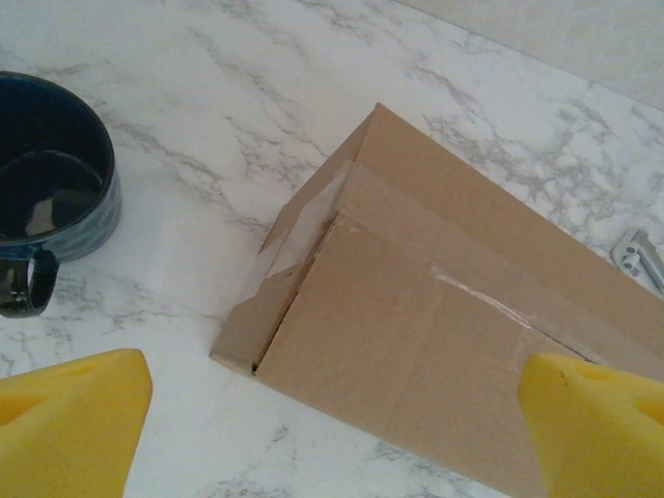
Input: Suppose a robot must pull the cardboard box at (447, 301), not push it, so it ends up further off-centre in the image. Which side of the cardboard box at (447, 301) should the gripper hold, right or left?
Output: Right.
Input: Camera's-eye view: which sideways move, left or right, would carry the gripper clear of the mug at (52, 175)?
Output: Right.
